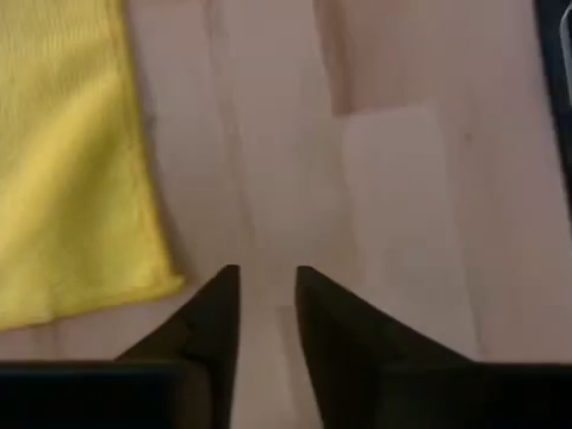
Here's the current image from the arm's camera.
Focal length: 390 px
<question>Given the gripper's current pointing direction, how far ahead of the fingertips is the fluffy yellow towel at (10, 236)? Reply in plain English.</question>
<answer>I'd say 3.5 centimetres.</answer>
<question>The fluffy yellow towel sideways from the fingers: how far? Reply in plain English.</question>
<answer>About 9.6 centimetres to the left.</answer>
